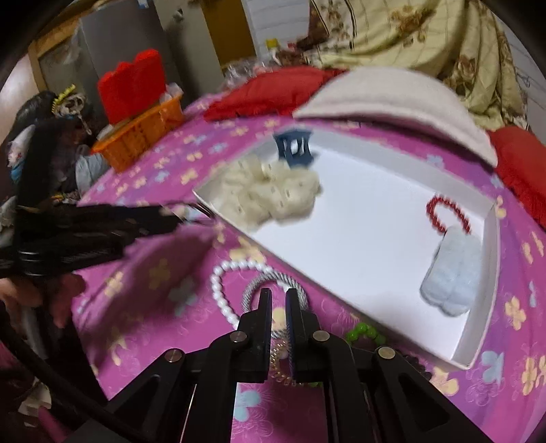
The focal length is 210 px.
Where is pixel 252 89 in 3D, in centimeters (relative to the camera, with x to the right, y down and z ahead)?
(-6.2, -41.2, 45.8)

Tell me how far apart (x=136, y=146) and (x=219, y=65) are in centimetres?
114.4

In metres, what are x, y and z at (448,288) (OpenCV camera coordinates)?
(0.135, 0.036, 0.120)

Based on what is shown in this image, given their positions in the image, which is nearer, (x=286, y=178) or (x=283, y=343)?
(x=283, y=343)

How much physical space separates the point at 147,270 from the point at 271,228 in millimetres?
165

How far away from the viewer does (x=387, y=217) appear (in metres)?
0.205

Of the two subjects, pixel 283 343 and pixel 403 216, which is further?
pixel 403 216

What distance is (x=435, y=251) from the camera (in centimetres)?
16.8

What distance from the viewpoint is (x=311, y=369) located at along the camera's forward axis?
0.062 m

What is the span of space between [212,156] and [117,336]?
34.4 cm

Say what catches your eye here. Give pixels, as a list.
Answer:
- silver band (254, 290)
- coil tie (282, 371)
- white pearl bracelet (219, 293)

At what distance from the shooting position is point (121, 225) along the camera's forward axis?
12.3 centimetres

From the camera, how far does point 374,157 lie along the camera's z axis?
256mm

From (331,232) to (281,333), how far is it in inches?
4.36

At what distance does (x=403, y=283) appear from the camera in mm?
160

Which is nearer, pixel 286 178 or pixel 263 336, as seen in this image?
pixel 263 336

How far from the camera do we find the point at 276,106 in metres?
0.439

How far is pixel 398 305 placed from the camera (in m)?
0.151
